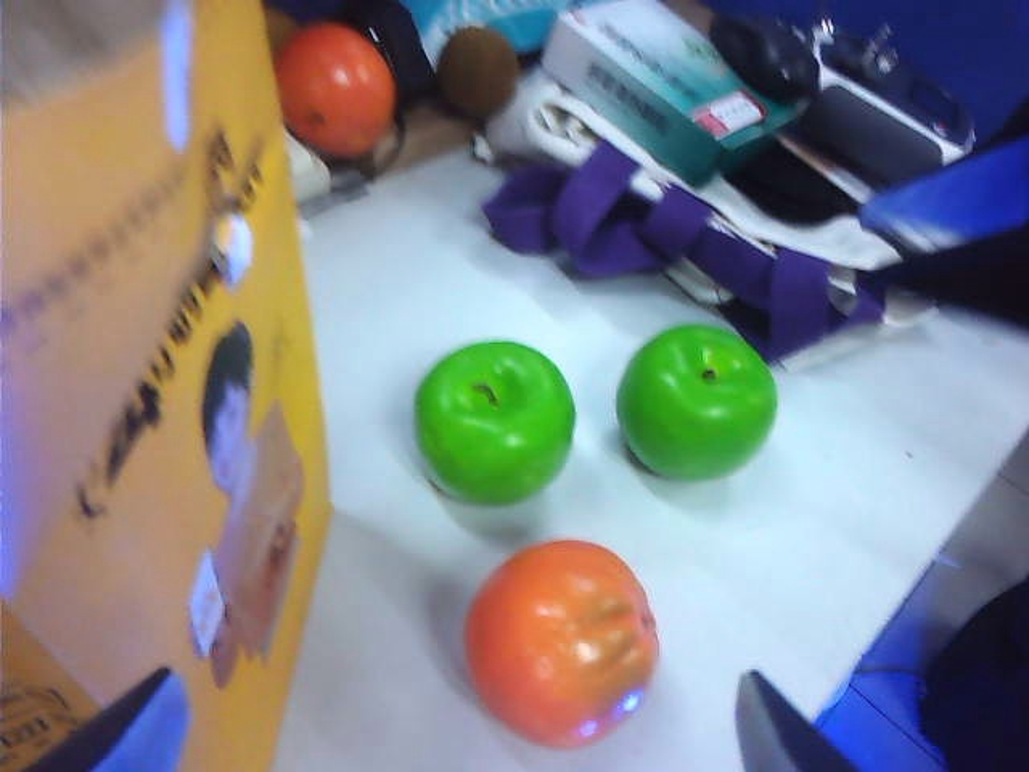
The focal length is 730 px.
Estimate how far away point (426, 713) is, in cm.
30.6
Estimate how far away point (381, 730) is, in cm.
30.0
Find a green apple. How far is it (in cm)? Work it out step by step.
Location: (695, 390)
Opposite edges: (618, 402), (775, 402)
Size in the image = 775 - 618 = 157 px
Actual size ~ 7.7 cm
Distance from the camera = focal length * actual size / size in the image = 730 * 7.7 / 157 = 35.8 cm
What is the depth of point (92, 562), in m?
0.124
